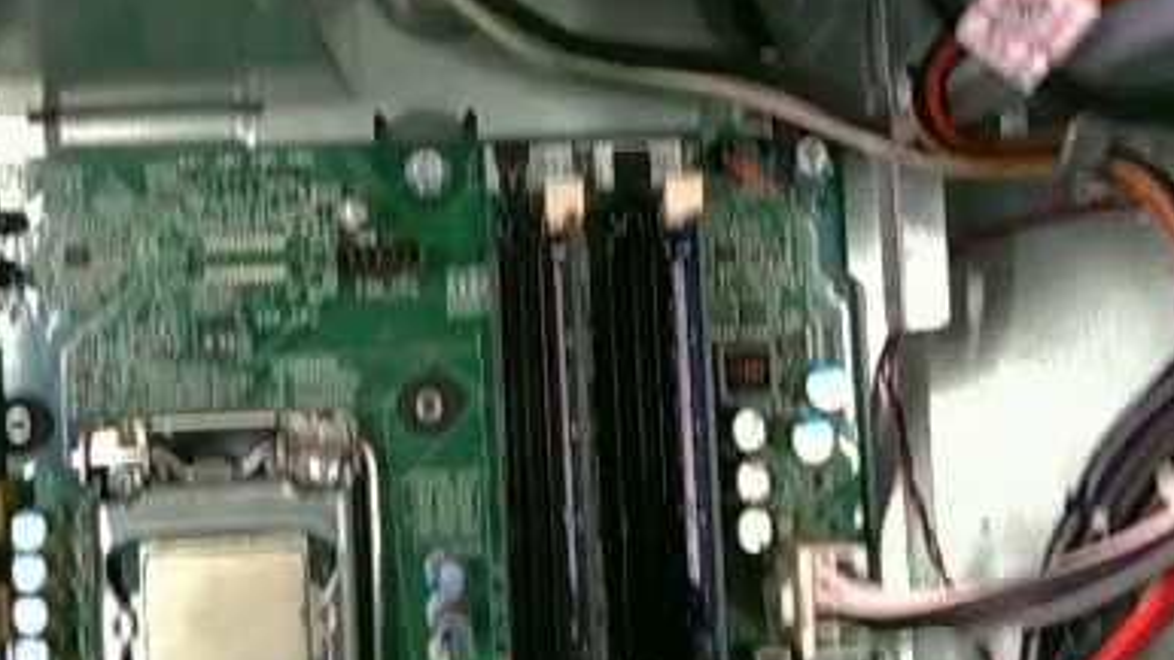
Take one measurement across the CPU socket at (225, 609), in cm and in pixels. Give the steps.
True size ≈ 4.5 cm
Endpoints: (101, 609), (357, 609)
Apparent size = 357 − 101 = 256 px
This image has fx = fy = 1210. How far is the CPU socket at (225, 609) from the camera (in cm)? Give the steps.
Depth = focal length × true size ÷ apparent size = 1210 × 4.5 ÷ 256 = 21.3 cm
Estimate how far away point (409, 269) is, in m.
0.224
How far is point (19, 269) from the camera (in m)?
0.221
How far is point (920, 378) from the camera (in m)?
0.243
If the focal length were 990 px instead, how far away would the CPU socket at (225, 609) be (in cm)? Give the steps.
Depth = focal length × true size ÷ apparent size = 990 × 4.5 ÷ 256 = 17.4 cm
